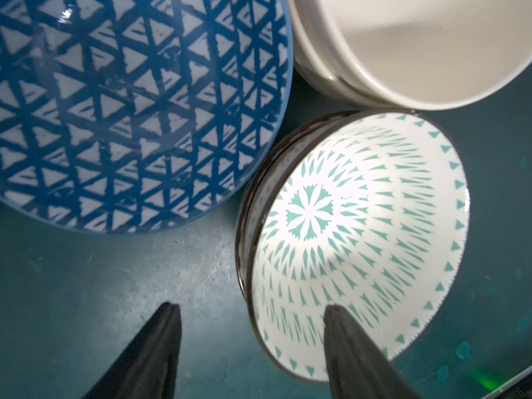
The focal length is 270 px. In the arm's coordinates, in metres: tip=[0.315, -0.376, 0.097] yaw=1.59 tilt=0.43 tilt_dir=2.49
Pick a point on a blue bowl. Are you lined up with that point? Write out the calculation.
Blue bowl: pixel (93, 54)
Spot straight below the gripper: (247, 304)
Gap right in the image ≈ -0.057 m
Gap up in the image ≈ 0.093 m
Image right, in the arm's axes = (cos(yaw), sin(yaw)) = (cos(1.59), sin(1.59)) = (-0.019, 1.000)
Image up, in the arm's axes = (-sin(yaw), cos(yaw)) = (-1.000, -0.019)
Move = gap right * image right + gap up * image up = -0.057 * (-0.019, 1.000) + 0.093 * (-1.000, -0.019) = (-0.092, -0.059) m
Goal = tip + move = (0.315, -0.376) + (-0.092, -0.059) = (0.223, -0.435) m
Length of the move = sqrt((-0.092)^2 + (-0.059)^2) = 0.109 m
Lined up (within 0.02 m)? 0.109 >= 0.02, so no
